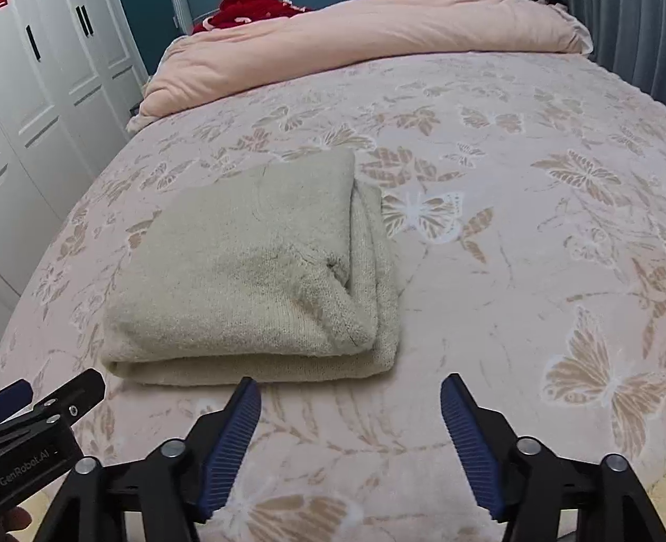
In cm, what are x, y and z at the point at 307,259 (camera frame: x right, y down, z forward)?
(-1.7, -0.8, 21.9)

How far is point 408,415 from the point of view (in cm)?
20.1

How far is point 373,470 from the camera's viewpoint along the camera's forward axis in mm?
182

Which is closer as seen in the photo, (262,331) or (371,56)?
(262,331)

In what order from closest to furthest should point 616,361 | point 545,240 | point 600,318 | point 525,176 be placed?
point 616,361, point 600,318, point 545,240, point 525,176

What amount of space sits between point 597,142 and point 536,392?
1.635 feet

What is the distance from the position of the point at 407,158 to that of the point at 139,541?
0.522m

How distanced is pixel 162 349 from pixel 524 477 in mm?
239

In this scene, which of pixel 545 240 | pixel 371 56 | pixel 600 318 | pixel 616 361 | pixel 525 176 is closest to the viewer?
pixel 616 361

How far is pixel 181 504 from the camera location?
5.2 cm

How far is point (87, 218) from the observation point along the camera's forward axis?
0.539 metres

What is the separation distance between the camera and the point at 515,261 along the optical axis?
269mm

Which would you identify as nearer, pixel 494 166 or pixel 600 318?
pixel 600 318

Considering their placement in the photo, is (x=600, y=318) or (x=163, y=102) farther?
(x=163, y=102)

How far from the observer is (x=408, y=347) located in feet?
0.775

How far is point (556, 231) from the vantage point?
0.284 m

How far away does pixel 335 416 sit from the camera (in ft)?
0.689

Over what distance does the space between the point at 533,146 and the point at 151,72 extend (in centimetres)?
228.4

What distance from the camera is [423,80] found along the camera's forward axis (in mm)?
658

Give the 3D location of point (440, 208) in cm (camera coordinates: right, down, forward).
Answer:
(11.4, -6.8, 33.6)

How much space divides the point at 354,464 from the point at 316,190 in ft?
0.727

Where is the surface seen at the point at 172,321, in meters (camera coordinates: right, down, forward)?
(-0.116, 0.034, 0.214)

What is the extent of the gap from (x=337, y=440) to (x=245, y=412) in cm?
12.7
